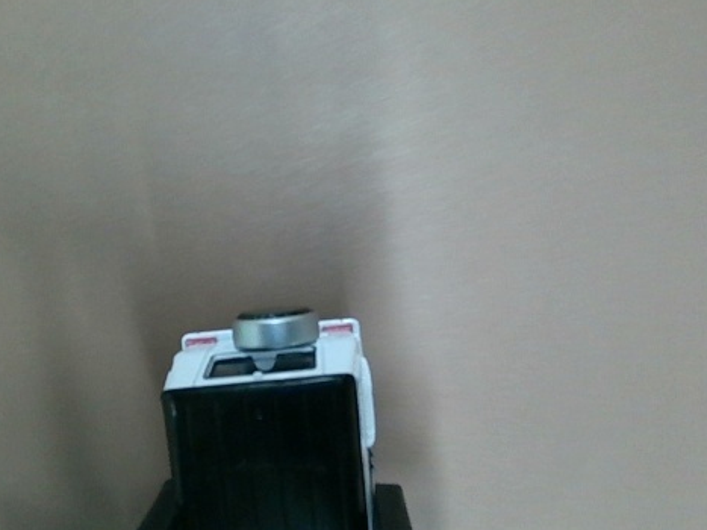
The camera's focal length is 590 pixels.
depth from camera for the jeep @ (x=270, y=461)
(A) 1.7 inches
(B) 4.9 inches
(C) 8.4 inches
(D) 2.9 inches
(B) 4.9 inches

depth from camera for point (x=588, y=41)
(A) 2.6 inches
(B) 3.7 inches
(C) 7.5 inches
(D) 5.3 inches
(C) 7.5 inches

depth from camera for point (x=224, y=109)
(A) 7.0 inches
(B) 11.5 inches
(A) 7.0 inches

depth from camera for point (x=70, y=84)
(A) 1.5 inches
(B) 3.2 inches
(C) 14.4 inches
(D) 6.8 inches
(D) 6.8 inches

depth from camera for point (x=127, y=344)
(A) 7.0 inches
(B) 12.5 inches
(A) 7.0 inches

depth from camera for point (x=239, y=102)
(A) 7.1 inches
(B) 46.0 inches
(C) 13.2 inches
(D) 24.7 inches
(A) 7.1 inches

